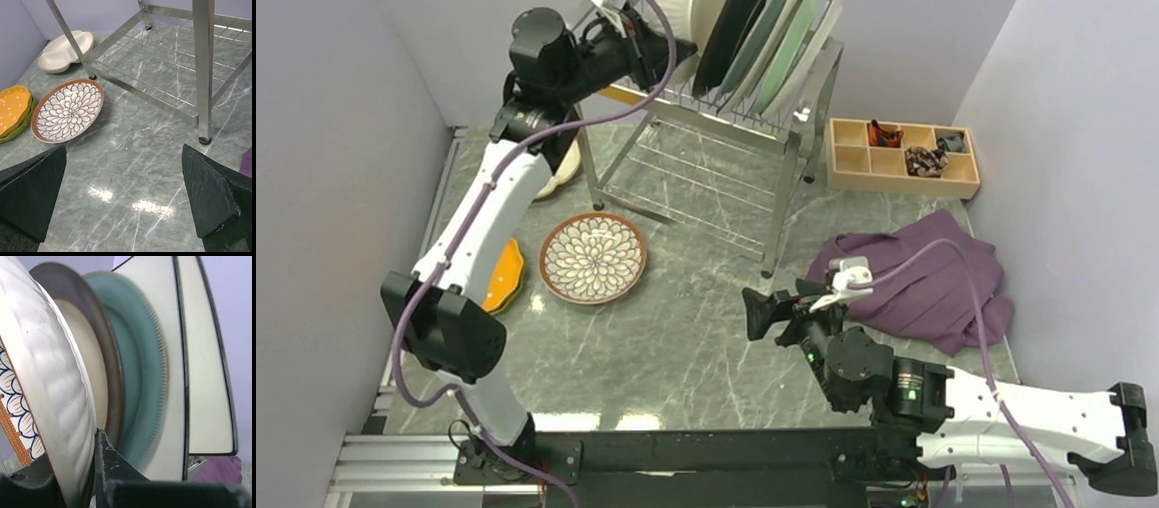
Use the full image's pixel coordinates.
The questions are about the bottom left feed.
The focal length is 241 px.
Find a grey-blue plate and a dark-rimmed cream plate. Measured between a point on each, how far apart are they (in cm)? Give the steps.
Grey-blue plate: pixel (146, 385), depth ≈ 19.2 cm
Dark-rimmed cream plate: pixel (91, 360), depth ≈ 17.0 cm
Difference in the image plane ≈ 4.6 cm
Depth difference = 19.2 - 17.0 = 2.2 cm
Straight-line distance = sqrt(difference in the image plane^2 + depth difference^2) = sqrt(4.6^2 + 2.2^2) = 5.1 cm
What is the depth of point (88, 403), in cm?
11.7
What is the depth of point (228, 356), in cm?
65.4
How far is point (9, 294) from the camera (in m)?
0.070
